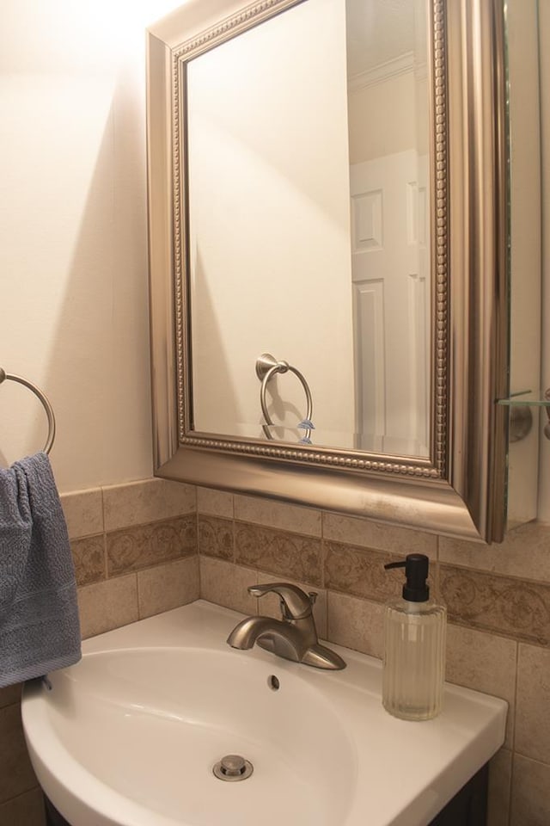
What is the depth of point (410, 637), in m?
0.859
